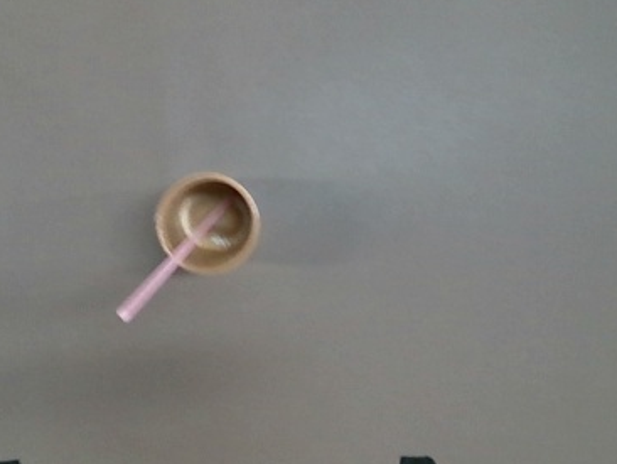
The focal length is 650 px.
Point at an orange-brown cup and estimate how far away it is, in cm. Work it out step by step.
Pixel: (186, 205)
Edge pixels: (172, 187), (245, 260)
Size in pixels = √((245 − 172)² + (260 − 187)²) = 103 px
Actual size ≈ 9.4 cm
Depth = focal length × actual size / size in pixels = 650 × 9.4 / 103 = 59.3 cm
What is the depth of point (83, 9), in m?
0.624
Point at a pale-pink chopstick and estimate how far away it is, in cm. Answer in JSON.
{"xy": [174, 260], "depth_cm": 59.3}
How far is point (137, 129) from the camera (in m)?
0.632
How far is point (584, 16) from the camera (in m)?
0.616
